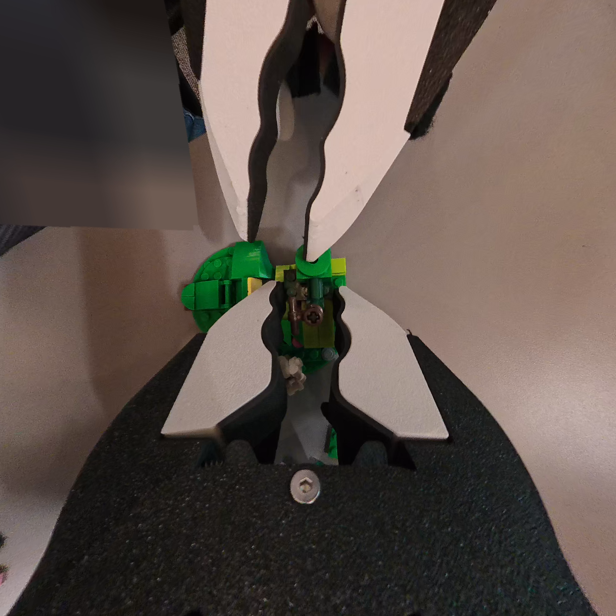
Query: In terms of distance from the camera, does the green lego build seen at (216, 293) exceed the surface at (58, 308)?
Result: no
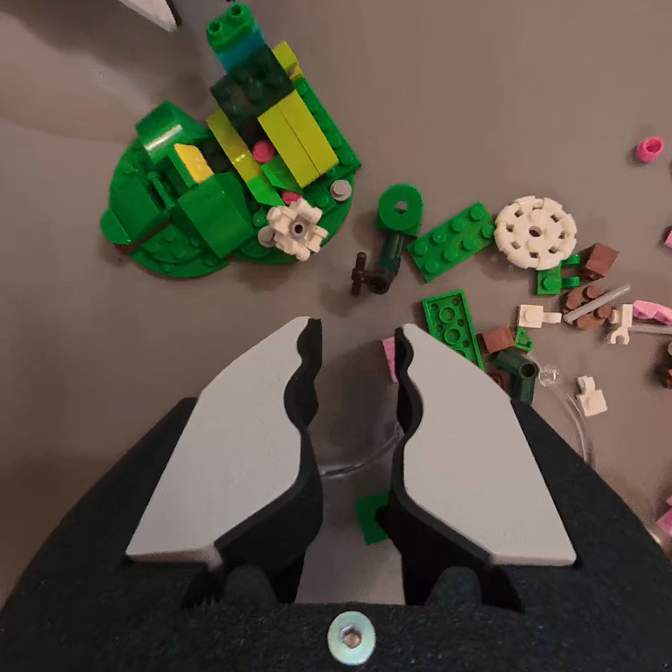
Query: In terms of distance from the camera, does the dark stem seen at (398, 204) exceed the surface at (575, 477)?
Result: yes
